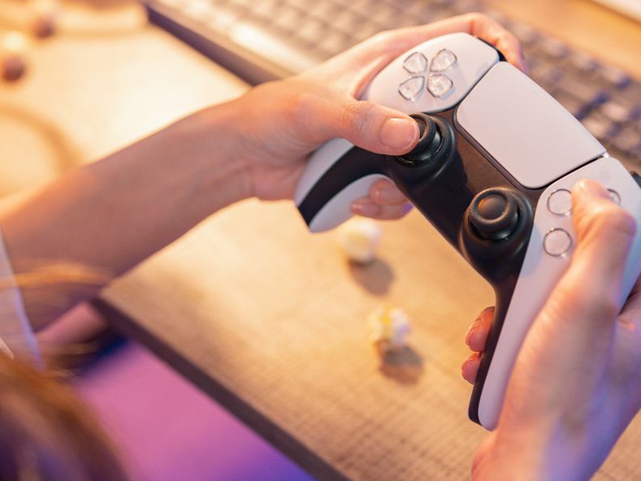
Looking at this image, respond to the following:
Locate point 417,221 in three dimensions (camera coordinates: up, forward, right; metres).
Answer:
(0.01, 0.59, 0.06)

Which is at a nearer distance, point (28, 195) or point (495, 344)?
point (495, 344)

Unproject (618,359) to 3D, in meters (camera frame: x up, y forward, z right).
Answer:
(-0.05, 0.38, 0.12)

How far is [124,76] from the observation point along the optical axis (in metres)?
0.69

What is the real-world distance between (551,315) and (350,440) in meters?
0.15

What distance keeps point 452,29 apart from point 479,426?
0.22 m

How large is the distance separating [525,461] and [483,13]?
38cm

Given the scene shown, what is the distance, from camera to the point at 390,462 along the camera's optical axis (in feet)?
1.54

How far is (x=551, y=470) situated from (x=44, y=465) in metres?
0.19

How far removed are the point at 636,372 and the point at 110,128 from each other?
41 centimetres

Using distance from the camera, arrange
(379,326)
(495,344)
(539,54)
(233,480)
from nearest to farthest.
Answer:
1. (495,344)
2. (379,326)
3. (539,54)
4. (233,480)

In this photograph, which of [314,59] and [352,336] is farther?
[314,59]

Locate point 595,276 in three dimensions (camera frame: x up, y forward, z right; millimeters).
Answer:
(-14, 373, 109)

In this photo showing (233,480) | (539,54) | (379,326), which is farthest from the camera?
(233,480)

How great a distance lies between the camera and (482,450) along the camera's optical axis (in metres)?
0.42

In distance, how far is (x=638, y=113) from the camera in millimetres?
588

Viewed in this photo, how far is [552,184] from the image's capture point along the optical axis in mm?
430

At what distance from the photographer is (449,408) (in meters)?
0.49

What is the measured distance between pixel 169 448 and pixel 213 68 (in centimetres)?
32

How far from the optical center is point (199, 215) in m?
0.58

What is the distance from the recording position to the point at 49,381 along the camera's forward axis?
338 mm

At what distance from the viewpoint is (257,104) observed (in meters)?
0.55
